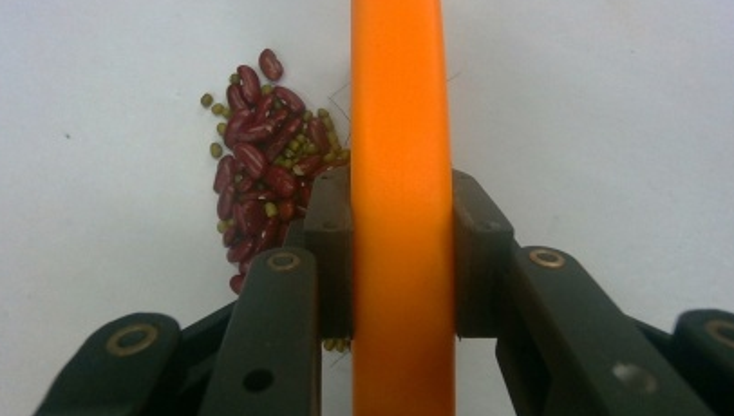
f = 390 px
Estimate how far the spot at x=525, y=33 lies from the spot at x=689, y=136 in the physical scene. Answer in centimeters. It comes to 7.9 cm.
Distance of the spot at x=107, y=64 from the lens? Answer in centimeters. The camera is 15.9 cm from the spot at x=107, y=64.
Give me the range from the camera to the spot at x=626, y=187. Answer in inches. Approximately 6.2 in.
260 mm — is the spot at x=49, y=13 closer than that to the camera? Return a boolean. True
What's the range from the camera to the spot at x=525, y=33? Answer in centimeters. Roughly 16.6 cm from the viewpoint.
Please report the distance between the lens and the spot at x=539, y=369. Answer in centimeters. Maybe 6.4 cm.
